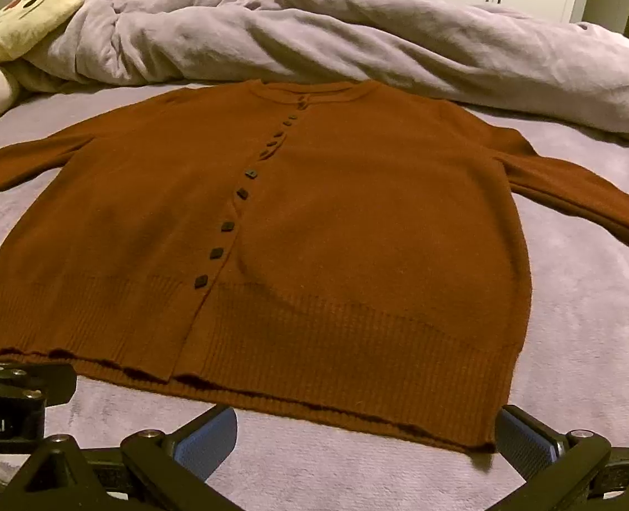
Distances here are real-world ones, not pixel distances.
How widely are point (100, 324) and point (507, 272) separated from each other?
298mm

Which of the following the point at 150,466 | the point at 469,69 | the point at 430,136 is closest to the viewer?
the point at 150,466

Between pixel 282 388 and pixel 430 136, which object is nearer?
pixel 282 388

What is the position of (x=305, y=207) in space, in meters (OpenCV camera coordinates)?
(-0.008, -0.039, 0.332)

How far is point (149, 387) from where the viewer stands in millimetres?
232

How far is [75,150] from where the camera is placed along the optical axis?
45.2cm

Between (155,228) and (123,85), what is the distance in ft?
1.77

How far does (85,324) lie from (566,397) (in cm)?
33.1

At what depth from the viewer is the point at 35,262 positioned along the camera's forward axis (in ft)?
1.00

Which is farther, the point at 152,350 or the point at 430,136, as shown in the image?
the point at 430,136

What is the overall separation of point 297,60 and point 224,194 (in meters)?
0.36

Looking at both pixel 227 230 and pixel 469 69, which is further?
pixel 469 69

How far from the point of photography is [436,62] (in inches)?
21.72

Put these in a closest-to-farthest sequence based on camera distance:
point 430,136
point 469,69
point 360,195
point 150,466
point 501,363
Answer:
1. point 150,466
2. point 501,363
3. point 360,195
4. point 430,136
5. point 469,69

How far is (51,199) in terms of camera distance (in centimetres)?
36.5

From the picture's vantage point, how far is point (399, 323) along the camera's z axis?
0.815ft

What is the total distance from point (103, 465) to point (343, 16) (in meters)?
0.70

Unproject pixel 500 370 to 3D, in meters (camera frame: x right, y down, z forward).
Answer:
(0.111, 0.067, 0.222)

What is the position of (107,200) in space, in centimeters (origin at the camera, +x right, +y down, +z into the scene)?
(-18.6, -5.4, 33.6)

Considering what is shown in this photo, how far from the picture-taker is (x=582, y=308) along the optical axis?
0.857 feet

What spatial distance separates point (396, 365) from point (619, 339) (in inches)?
6.82

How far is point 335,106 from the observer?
1.745 ft

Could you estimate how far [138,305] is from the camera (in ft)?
0.89
